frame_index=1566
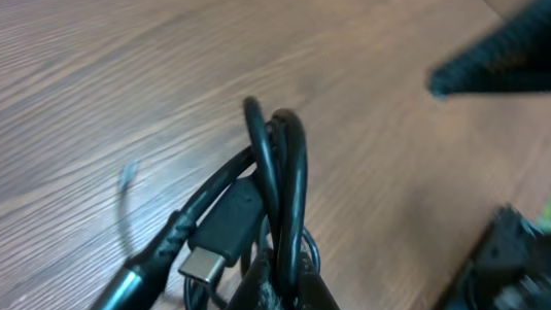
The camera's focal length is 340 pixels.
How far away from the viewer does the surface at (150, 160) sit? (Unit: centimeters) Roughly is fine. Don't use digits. thirty-six centimetres
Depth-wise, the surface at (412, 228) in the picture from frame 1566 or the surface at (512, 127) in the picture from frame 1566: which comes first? the surface at (412, 228) in the picture from frame 1566
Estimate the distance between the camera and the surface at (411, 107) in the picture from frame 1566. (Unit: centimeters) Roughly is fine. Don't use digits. fifty centimetres
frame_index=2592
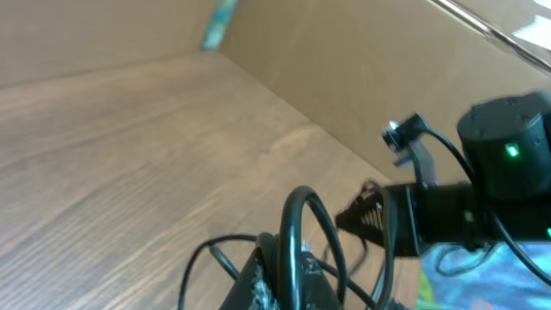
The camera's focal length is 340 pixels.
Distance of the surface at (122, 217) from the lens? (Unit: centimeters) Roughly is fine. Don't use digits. fifty centimetres
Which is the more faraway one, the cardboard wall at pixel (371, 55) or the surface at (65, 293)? the cardboard wall at pixel (371, 55)
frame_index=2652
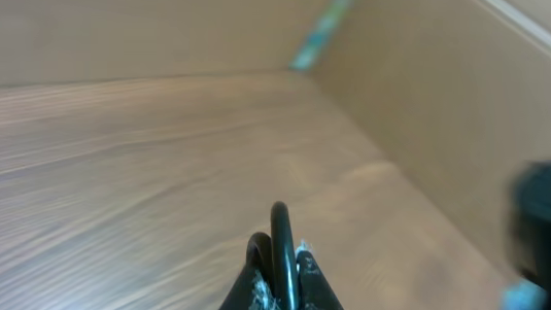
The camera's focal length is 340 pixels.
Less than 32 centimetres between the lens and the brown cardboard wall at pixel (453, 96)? no
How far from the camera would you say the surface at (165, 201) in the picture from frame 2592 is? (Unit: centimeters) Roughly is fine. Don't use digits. fifty-six centimetres
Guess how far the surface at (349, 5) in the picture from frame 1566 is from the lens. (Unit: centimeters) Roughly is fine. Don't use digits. fifty-six centimetres
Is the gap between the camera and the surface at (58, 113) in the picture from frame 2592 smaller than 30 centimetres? no
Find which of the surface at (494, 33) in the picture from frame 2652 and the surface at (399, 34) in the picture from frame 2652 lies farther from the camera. the surface at (399, 34) in the picture from frame 2652
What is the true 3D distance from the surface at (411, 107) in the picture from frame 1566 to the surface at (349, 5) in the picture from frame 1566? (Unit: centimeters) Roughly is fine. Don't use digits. twenty centimetres
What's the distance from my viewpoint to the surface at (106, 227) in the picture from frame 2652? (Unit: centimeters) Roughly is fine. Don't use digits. forty-five centimetres
